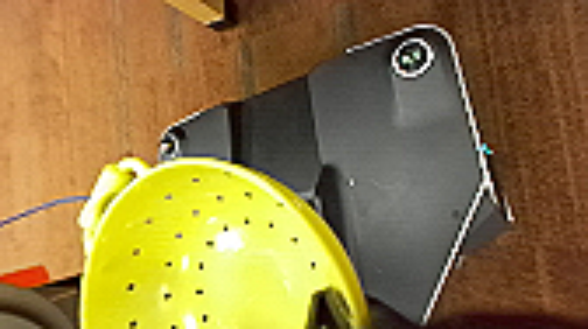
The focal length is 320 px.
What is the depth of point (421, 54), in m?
0.45
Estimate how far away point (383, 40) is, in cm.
48.6
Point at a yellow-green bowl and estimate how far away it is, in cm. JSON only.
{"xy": [218, 253], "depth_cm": 15.8}
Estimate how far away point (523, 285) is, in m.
0.62
